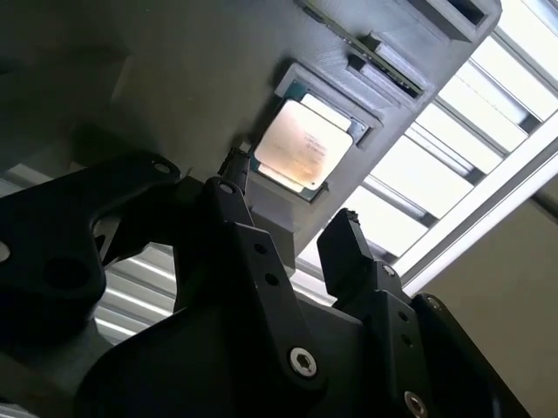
Between the spot at pixel (248, 228) and the cpu seen at (304, 143), the object deeper in the scene is the cpu seen at (304, 143).
The spot at pixel (382, 300) is at a depth of 9.7 cm.
Along the camera's viewing axis, the spot at pixel (202, 282) is 8.8 cm out.
The distance between the lens and the spot at pixel (445, 206) is 22.8 cm.
The depth of the spot at pixel (169, 42) is 16.7 cm.
In this image, the depth of the spot at pixel (391, 141) is roughly 19.5 cm.
In this image, the depth of the spot at pixel (331, 363) is roughly 7.3 cm.
The vector from the spot at pixel (391, 141) to the cpu seen at (304, 143) has a length of 5.2 cm.
